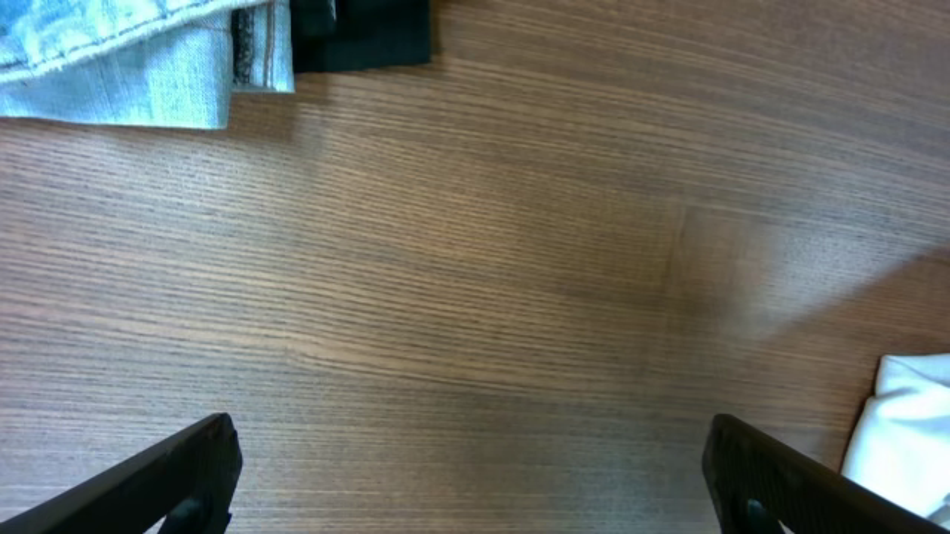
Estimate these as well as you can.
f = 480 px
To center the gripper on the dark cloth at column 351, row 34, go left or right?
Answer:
For the dark cloth at column 351, row 34, it's left.
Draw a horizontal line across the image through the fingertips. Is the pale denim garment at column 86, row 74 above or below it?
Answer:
In the image, the pale denim garment at column 86, row 74 is above the fingertips.
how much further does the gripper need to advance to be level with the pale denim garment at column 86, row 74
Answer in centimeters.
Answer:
About 7.6 cm.
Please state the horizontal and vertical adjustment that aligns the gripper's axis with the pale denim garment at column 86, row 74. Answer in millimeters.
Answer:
Aligning the claw with the pale denim garment at column 86, row 74 in the end effector's frame takes 111 mm left and 62 mm up.
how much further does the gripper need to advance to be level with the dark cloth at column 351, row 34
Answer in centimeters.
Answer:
Approx. 12.4 cm.
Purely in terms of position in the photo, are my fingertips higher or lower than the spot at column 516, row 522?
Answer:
In the photo, the fingertips appear higher than the spot at column 516, row 522.
